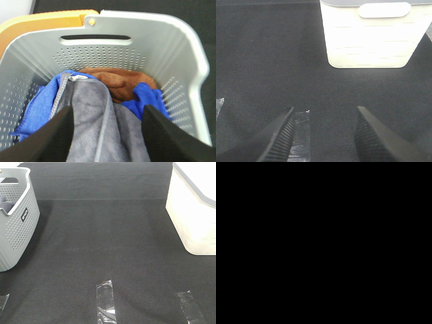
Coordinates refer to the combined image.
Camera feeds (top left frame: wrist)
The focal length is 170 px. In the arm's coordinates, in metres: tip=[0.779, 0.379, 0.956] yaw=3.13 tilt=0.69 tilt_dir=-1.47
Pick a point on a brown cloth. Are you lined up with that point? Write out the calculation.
Brown cloth: pixel (118, 79)
Where the gripper would land if lowered straight down: (113, 123)
Offset right in the image ≈ 0.008 m
Offset up in the image ≈ 0.079 m
Image right, in the arm's axes = (cos(yaw), sin(yaw)) = (cos(3.13), sin(3.13)) = (-1.000, 0.012)
Image up, in the arm's axes = (-sin(yaw), cos(yaw)) = (-0.012, -1.000)
Move = offset right · image right + offset up · image up = 0.008 · (-1.000, 0.012) + 0.079 · (-0.012, -1.000) = (-0.009, -0.079) m
New position = tip + move = (0.779, 0.379) + (-0.009, -0.079) = (0.770, 0.300) m
Distance to move = √((-0.009)² + (-0.079)²) = 0.080 m
Lined up (within 0.02 m)? 0.080 ≥ 0.02, so no
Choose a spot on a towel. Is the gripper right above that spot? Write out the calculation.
Towel: pixel (88, 100)
Where the gripper would land if lowered straight down: (113, 123)
Offset right in the image ≈ -0.041 m
Offset up in the image ≈ 0.036 m
Image right, in the arm's axes = (cos(yaw), sin(yaw)) = (cos(3.13), sin(3.13)) = (-1.000, 0.012)
Image up, in the arm's axes = (-sin(yaw), cos(yaw)) = (-0.012, -1.000)
Move = offset right · image right + offset up · image up = -0.041 · (-1.000, 0.012) + 0.036 · (-0.012, -1.000) = (0.041, -0.036) m
New position = tip + move = (0.779, 0.379) + (0.041, -0.036) = (0.820, 0.343) m
Distance to move = √(0.041² + (-0.036)²) = 0.055 m
Lined up (within 0.02 m)? 0.055 ≥ 0.02, so no
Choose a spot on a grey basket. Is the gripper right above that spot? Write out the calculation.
Grey basket: pixel (162, 44)
Where the gripper would land if lowered straight down: (113, 123)
Offset right in the image ≈ 0.069 m
Offset up in the image ≈ 0.105 m
Image right, in the arm's axes = (cos(yaw), sin(yaw)) = (cos(3.13), sin(3.13)) = (-1.000, 0.012)
Image up, in the arm's axes = (-sin(yaw), cos(yaw)) = (-0.012, -1.000)
Move = offset right · image right + offset up · image up = 0.069 · (-1.000, 0.012) + 0.105 · (-0.012, -1.000) = (-0.070, -0.104) m
New position = tip + move = (0.779, 0.379) + (-0.070, -0.104) = (0.709, 0.275) m
Distance to move = √((-0.070)² + (-0.104)²) = 0.125 m
Lined up (within 0.02 m)? 0.125 ≥ 0.02, so no
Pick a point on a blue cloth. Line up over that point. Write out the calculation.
Blue cloth: pixel (36, 104)
Where the gripper would land if lowered straight down: (113, 123)
Offset right in the image ≈ -0.121 m
Offset up in the image ≈ 0.029 m
Image right, in the arm's axes = (cos(yaw), sin(yaw)) = (cos(3.13), sin(3.13)) = (-1.000, 0.012)
Image up, in the arm's axes = (-sin(yaw), cos(yaw)) = (-0.012, -1.000)
Move = offset right · image right + offset up · image up = -0.121 · (-1.000, 0.012) + 0.029 · (-0.012, -1.000) = (0.121, -0.030) m
New position = tip + move = (0.779, 0.379) + (0.121, -0.030) = (0.900, 0.349) m
Distance to move = √(0.121² + (-0.030)²) = 0.125 m
Lined up before the move (within 0.02 m)? 0.125 ≥ 0.02, so no
